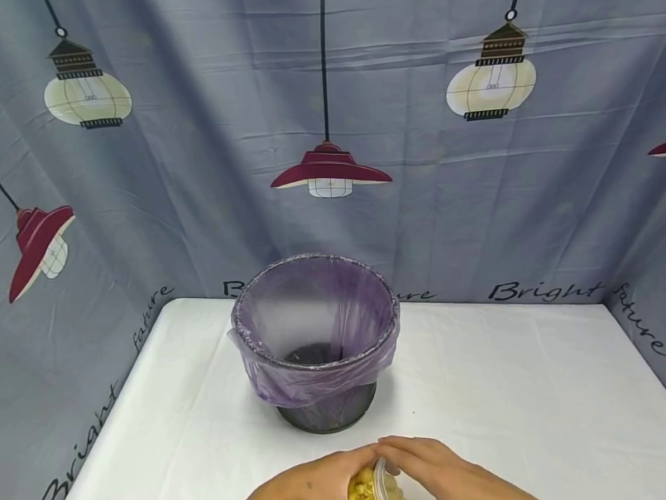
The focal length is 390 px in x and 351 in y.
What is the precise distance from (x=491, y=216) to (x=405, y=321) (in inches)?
13.03

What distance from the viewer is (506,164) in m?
0.65

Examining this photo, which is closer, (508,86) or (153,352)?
(508,86)

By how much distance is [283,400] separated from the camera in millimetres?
584

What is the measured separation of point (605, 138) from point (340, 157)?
0.41m

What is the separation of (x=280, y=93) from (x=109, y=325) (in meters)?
0.54

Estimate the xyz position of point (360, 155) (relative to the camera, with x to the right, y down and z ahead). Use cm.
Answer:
(4.4, -16.9, 63.0)

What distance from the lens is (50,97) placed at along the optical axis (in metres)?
0.55

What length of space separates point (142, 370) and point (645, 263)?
102.7 centimetres

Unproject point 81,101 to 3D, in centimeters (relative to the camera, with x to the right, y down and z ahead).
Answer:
(-37.9, -24.9, 56.3)

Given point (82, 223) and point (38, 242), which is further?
point (82, 223)

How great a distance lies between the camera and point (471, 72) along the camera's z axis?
548 mm

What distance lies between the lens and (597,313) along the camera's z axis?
0.89 m

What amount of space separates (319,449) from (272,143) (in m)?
0.56

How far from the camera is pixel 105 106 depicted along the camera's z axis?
573mm

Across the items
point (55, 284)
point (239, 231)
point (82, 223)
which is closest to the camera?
point (55, 284)

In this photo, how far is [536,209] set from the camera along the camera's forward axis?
2.357 feet

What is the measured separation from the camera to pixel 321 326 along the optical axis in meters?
0.74

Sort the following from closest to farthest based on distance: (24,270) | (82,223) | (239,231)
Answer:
1. (24,270)
2. (82,223)
3. (239,231)

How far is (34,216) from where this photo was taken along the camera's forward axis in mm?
513

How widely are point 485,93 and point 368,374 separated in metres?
0.47

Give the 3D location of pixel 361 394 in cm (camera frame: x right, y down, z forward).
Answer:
(4.6, 26.6, 66.3)

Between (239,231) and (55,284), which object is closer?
(55,284)
